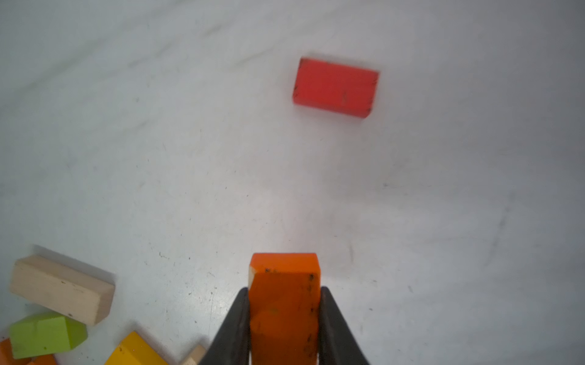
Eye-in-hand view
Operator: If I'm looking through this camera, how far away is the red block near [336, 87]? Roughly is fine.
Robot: approx. 15 cm
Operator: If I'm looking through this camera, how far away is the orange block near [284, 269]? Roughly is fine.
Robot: approx. 8 cm
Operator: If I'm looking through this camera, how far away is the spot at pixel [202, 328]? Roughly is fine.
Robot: approx. 18 cm
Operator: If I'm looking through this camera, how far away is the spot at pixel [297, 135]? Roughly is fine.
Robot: approx. 17 cm
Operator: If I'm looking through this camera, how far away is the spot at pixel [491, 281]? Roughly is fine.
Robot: approx. 16 cm
